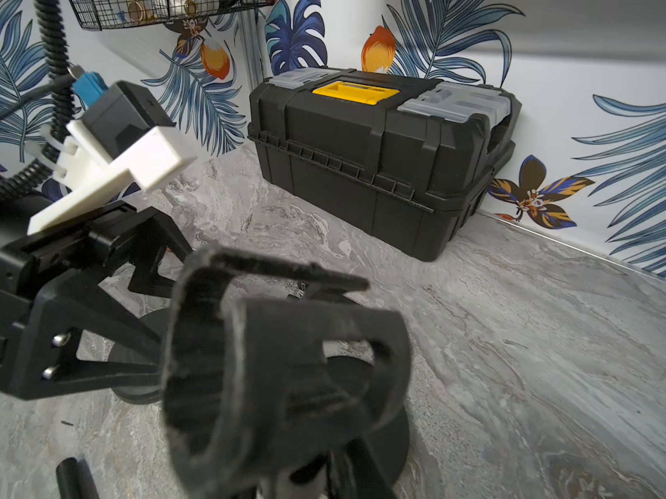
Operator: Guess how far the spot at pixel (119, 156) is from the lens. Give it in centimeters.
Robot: 13.5
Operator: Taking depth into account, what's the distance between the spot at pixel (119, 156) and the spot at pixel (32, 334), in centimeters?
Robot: 9.5
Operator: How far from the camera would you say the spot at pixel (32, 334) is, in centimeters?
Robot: 12.2
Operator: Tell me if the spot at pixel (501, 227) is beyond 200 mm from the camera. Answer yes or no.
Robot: Yes
